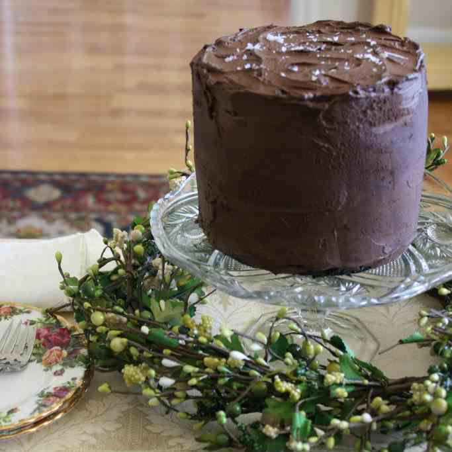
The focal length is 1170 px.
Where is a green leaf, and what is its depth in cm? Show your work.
Location: (372, 370)
Endpoints: (354, 358), (387, 380)
Span in pixels = sqrt((387 - 354)^2 + (380 - 358)^2) = 40 px
Physical span ≈ 2.8 cm
Distance from the camera = focal length * physical span / span in pixels = 1170 * 2.8 / 40 = 81.9 cm
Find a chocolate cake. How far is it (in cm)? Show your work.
Location: (310, 145)
Endpoints: (306, 272), (316, 22)
Span in pixels = sqrt((316 - 306)^2 + (272 - 22)^2) = 250 px
Physical span ≈ 17.9 cm
Distance from the camera = focal length * physical span / span in pixels = 1170 * 17.9 / 250 = 83.8 cm
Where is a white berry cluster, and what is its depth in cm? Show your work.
Location: (287, 388)
Endpoints: (274, 380), (300, 398)
Span in pixels = sqrt((300 - 274)^2 + (398 - 380)^2) = 32 px
Physical span ≈ 2.1 cm
Distance from the camera = focal length * physical span / span in pixels = 1170 * 2.1 / 32 = 76.8 cm
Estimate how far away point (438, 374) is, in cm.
79.5
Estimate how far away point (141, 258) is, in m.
0.933
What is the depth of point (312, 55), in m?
0.851
